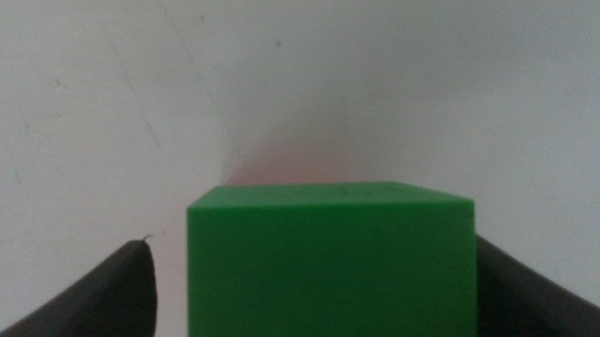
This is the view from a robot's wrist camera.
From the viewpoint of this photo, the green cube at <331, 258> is 89mm away.
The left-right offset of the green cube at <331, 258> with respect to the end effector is 3mm right.
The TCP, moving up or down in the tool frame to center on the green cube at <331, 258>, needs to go 19mm up.
